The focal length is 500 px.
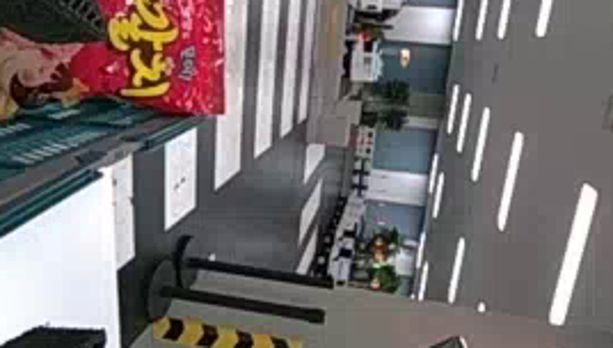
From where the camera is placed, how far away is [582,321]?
145.71 inches

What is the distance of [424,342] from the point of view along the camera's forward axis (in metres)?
2.66

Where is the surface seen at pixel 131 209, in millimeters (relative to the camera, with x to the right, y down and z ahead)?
(-789, 161, 2207)

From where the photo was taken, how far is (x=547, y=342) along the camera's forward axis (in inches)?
108.73

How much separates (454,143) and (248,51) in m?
8.90

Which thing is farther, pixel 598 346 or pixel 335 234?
pixel 335 234

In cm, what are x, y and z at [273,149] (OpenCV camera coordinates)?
(-33.1, -23.4, 490.4)

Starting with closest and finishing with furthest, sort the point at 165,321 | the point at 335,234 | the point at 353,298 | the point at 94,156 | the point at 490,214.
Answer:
the point at 94,156 < the point at 165,321 < the point at 353,298 < the point at 490,214 < the point at 335,234

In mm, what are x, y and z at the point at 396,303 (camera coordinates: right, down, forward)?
(556, 801, 3067)

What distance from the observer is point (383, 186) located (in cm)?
1471.6

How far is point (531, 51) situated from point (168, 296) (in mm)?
5464

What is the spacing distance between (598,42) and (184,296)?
390.4 centimetres

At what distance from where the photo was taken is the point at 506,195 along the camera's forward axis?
20.601 feet

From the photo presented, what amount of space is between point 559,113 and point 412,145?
9.38 meters

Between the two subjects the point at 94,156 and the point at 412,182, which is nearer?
the point at 94,156

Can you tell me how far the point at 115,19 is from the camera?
36.5cm

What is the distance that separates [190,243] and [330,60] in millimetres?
4724

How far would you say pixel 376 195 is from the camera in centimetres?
1480.7

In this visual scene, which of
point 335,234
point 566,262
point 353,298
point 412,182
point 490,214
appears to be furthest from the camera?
point 412,182

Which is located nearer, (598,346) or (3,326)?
(3,326)

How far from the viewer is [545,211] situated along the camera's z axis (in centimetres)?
489.9

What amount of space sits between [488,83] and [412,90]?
17.526 ft

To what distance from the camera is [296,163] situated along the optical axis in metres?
6.26
